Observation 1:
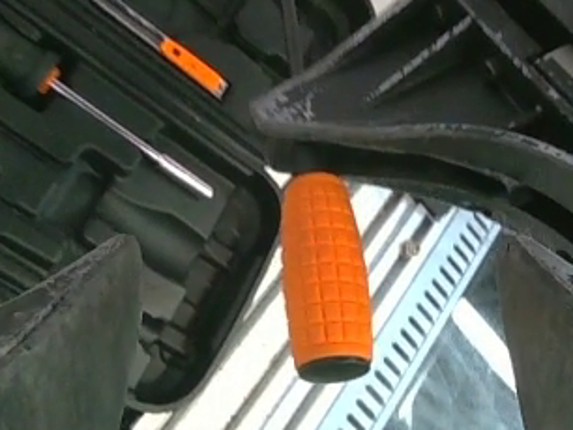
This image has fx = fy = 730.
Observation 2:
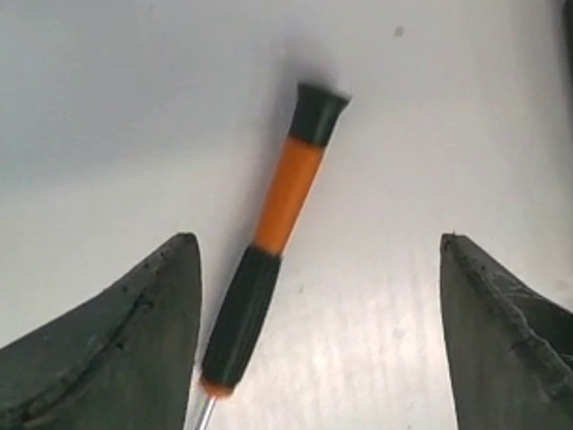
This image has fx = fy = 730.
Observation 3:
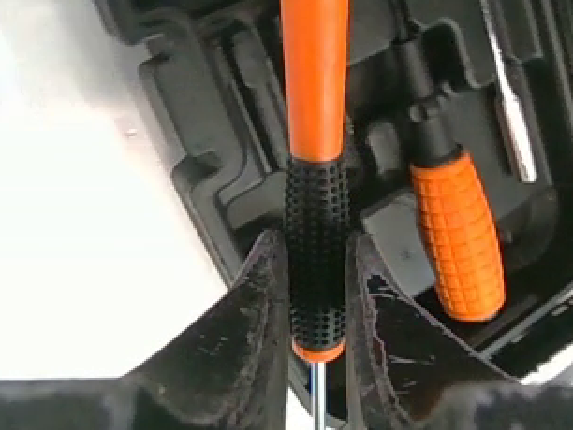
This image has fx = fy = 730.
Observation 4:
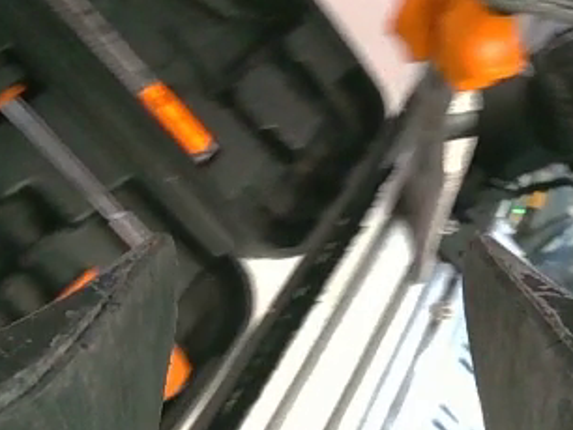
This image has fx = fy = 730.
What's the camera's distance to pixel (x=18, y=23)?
31.5 centimeters
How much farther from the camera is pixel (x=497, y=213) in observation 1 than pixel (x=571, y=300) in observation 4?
13.6 centimeters
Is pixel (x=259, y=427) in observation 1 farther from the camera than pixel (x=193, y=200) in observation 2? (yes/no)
yes
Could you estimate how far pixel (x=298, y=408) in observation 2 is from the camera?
23.2 centimeters
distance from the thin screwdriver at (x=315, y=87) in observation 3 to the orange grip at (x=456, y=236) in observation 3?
13.9 centimeters
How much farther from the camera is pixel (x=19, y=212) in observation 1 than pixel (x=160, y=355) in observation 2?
23.4 centimeters
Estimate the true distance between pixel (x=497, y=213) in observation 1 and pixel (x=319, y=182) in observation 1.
6.1 centimeters
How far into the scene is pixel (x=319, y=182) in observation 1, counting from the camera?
23.5 centimeters
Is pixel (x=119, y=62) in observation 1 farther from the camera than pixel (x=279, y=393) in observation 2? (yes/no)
yes
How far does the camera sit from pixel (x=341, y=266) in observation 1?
21.9 centimeters
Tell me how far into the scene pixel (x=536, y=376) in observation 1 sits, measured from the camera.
12.2 centimeters
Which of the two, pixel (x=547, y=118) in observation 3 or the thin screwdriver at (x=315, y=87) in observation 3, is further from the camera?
pixel (x=547, y=118) in observation 3
